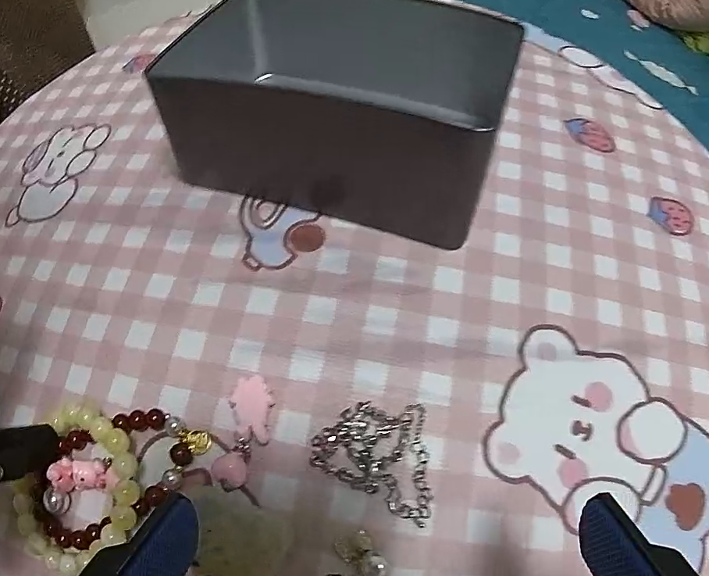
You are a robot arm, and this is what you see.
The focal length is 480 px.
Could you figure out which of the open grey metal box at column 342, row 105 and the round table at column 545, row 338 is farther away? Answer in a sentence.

Measured from the camera, the farther of the open grey metal box at column 342, row 105 and the round table at column 545, row 338 is the round table.

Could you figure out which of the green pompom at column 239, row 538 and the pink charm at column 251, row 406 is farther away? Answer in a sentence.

Measured from the camera, the farther of the green pompom at column 239, row 538 and the pink charm at column 251, row 406 is the pink charm.

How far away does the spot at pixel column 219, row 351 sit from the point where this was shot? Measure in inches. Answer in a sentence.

From the lens, the spot at pixel column 219, row 351 is about 7.2 inches away.

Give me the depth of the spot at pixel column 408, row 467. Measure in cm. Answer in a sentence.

The spot at pixel column 408, row 467 is at a depth of 16.0 centimetres.

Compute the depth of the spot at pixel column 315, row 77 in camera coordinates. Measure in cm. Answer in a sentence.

From the viewpoint of this photo, the spot at pixel column 315, row 77 is 26.3 centimetres away.

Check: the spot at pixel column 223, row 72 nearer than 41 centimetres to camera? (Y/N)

Y

